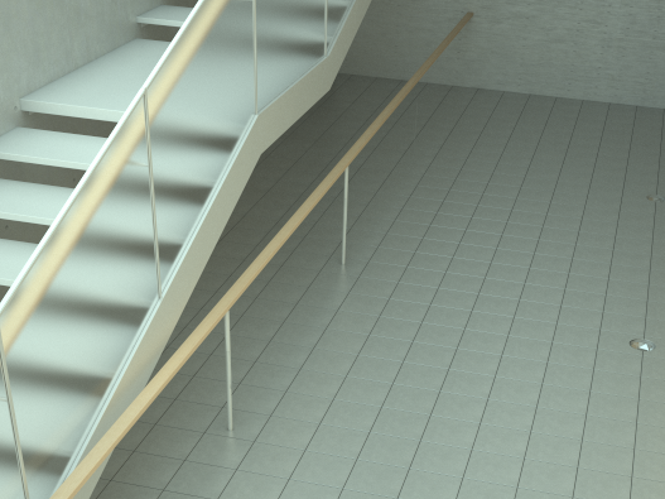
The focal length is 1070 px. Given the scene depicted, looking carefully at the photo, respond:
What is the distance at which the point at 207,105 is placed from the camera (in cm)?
603

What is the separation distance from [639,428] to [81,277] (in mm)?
3756

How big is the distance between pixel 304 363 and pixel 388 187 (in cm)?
364

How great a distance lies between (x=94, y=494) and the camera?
233 inches

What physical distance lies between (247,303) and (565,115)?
20.6 feet

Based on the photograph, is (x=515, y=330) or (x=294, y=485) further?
(x=515, y=330)

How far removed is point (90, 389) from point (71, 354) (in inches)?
10.8

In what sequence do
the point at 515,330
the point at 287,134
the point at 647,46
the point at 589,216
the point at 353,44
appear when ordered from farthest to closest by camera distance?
the point at 353,44, the point at 647,46, the point at 287,134, the point at 589,216, the point at 515,330

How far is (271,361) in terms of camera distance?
7.42m

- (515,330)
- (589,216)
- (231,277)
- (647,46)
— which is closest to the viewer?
(515,330)

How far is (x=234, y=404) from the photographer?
6.87 meters

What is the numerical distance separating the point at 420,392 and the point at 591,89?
7.68 metres

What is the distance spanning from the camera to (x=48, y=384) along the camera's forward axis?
4.53 m

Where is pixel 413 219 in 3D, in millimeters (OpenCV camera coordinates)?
(728, -245, 9986)

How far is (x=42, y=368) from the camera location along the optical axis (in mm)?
4473

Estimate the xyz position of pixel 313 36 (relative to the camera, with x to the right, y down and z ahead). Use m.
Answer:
(-0.12, -1.38, 7.83)

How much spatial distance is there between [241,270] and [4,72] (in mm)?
2512

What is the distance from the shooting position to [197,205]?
6019 millimetres

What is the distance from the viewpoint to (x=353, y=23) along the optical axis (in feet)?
28.9

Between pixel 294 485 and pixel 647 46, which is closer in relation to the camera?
pixel 294 485

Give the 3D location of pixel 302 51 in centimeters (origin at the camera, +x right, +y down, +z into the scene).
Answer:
(-19, -125, 761)

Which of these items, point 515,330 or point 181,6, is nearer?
point 515,330

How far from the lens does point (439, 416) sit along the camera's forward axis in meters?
6.81
